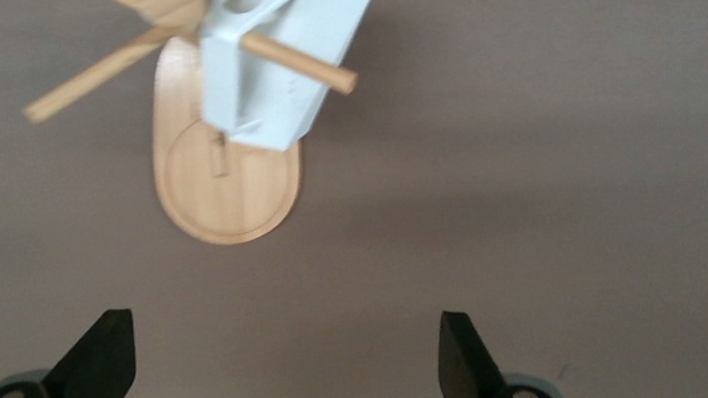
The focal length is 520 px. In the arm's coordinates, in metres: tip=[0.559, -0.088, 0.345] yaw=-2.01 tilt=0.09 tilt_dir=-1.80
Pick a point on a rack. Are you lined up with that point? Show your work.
Rack: at (223, 173)
Where the gripper would land: (276, 187)
Offset right in the picture ≈ -0.051 m
Offset up in the picture ≈ 0.015 m
Picture right, in the arm's axes = (cos(yaw), sin(yaw)) = (cos(-2.01), sin(-2.01)) = (-0.425, -0.905)
Picture up, in the arm's axes = (-sin(yaw), cos(yaw)) = (0.905, -0.425)
Move = offset right · picture right + offset up · picture up = -0.051 · (-0.425, -0.905) + 0.015 · (0.905, -0.425) = (0.035, 0.040) m
Target = tip + move = (0.559, -0.088) + (0.035, 0.040) = (0.594, -0.048) m
Length of the move = √(0.035² + 0.040²) = 0.053 m
Lined up (within 0.02 m)? 0.053 ≥ 0.02, so no
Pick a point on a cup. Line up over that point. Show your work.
Cup: at (299, 27)
Where the gripper would land: (276, 187)
Offset right in the picture ≈ 0.010 m
Offset up in the picture ≈ 0.112 m
Picture right, in the arm's axes = (cos(yaw), sin(yaw)) = (cos(-2.01), sin(-2.01)) = (-0.425, -0.905)
Picture up, in the arm's axes = (-sin(yaw), cos(yaw)) = (0.905, -0.425)
Move = offset right · picture right + offset up · picture up = 0.010 · (-0.425, -0.905) + 0.112 · (0.905, -0.425) = (0.097, -0.057) m
Target = tip + move = (0.559, -0.088) + (0.097, -0.057) = (0.656, -0.145) m
Length of the move = √(0.097² + (-0.057)²) = 0.113 m
Lined up already (within 0.02 m)? 0.113 ≥ 0.02, so no
